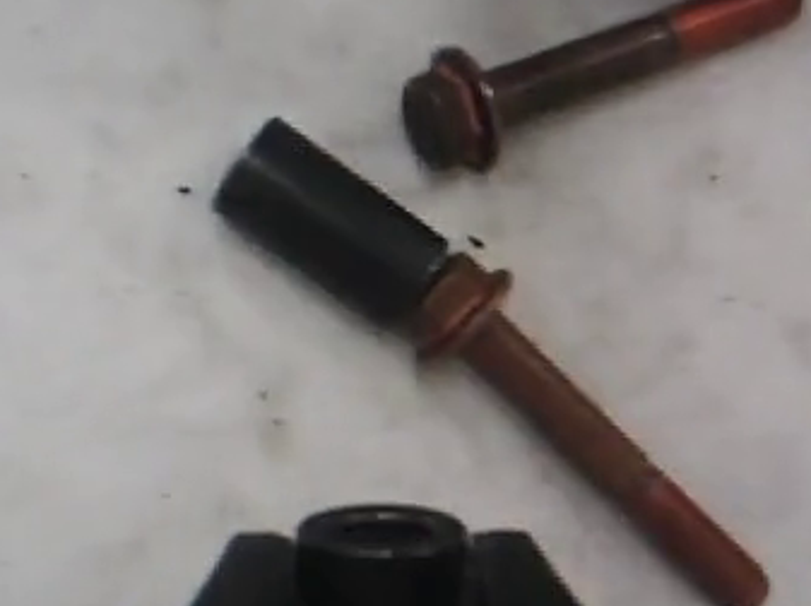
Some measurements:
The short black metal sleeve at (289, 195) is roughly 0.017 m across.
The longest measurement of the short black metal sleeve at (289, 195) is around 0.035 m.
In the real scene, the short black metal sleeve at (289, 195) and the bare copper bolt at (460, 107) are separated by 0.031 m, point to point.
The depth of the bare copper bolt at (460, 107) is 0.184 m.
